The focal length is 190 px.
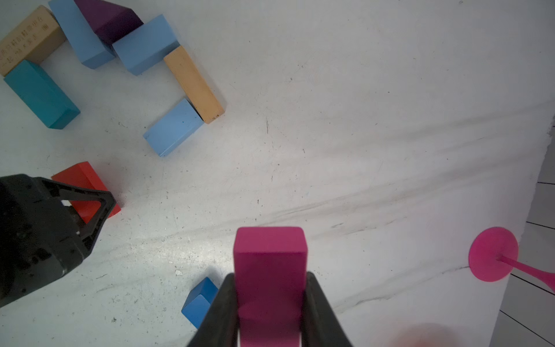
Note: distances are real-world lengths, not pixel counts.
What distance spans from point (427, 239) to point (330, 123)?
200 mm

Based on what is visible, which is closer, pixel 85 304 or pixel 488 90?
pixel 85 304

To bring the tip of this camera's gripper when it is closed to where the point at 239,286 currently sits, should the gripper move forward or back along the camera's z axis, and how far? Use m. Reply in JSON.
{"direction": "back", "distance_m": 0.022}

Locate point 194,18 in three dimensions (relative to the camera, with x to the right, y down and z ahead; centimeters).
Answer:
(-8.7, -16.2, 21.7)

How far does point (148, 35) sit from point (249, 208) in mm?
204

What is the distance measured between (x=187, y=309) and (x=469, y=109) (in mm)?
413

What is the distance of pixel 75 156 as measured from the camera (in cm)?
21.8

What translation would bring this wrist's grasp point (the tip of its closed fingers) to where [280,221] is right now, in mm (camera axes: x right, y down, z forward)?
(10, 5, 149)

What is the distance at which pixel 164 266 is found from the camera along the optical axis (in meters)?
0.236

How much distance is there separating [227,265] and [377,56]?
30.2cm

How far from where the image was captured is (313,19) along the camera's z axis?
22.8 centimetres

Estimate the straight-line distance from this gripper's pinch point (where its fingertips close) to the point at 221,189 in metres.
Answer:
0.156

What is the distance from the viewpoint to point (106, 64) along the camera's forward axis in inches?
8.39

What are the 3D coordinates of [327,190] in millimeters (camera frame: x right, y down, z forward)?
(70, 21, 246)

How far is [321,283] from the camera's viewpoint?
255 mm

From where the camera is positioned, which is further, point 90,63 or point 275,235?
point 90,63

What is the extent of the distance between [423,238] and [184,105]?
1.111ft

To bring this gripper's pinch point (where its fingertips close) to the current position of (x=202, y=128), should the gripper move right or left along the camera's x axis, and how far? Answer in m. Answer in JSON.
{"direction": "left", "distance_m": 0.082}

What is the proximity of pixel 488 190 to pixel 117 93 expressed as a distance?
19.04 inches

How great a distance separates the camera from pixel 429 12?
0.780 feet

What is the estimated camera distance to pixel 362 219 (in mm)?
254

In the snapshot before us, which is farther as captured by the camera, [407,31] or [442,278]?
[442,278]

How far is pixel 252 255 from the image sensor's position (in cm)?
6.9

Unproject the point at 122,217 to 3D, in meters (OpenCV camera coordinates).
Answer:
(-0.175, 0.048, 0.227)

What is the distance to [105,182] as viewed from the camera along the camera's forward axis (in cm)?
22.3

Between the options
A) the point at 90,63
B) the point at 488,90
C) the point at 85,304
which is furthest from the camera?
the point at 488,90

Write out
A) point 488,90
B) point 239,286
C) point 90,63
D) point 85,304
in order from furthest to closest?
point 488,90
point 85,304
point 90,63
point 239,286
